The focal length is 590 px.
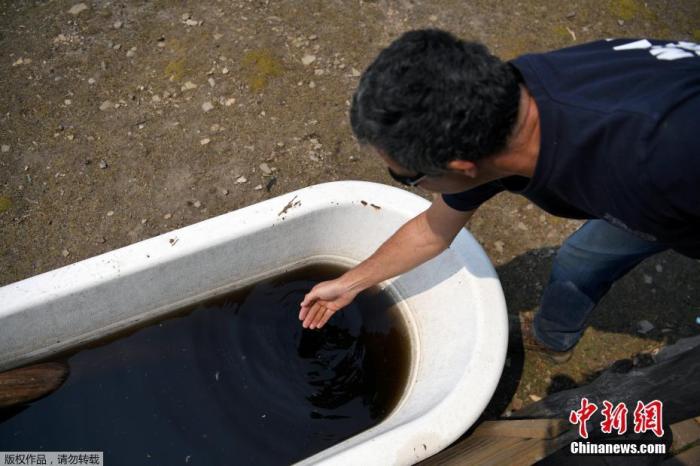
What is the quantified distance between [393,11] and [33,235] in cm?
197

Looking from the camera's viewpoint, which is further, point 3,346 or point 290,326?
point 290,326

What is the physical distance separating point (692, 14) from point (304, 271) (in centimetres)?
254

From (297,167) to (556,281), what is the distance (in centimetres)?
119

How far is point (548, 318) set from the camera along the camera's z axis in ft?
6.32

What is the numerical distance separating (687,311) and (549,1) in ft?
5.79

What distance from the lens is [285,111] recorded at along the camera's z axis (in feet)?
8.68

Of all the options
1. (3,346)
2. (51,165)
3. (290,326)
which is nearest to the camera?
(3,346)

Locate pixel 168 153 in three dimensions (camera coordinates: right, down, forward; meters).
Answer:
(-0.77, -0.34, 2.49)

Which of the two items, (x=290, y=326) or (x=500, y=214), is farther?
(x=500, y=214)

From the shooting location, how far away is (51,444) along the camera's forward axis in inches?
67.7

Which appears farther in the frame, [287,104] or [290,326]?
[287,104]

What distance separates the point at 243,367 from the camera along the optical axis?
6.22 ft

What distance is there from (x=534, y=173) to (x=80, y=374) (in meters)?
1.48

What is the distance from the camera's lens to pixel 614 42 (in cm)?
122

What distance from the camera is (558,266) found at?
69.5 inches

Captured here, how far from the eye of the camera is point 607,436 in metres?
1.46

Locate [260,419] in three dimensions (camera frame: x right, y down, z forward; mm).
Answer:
(-274, 572, 1799)

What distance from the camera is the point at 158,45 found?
2805 mm

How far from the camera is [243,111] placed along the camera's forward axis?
263 cm

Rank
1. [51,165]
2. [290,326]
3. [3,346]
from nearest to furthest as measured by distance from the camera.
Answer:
[3,346] → [290,326] → [51,165]

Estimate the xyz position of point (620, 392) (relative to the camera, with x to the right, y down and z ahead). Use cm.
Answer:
(67, 40, 146)

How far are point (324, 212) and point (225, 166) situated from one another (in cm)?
77
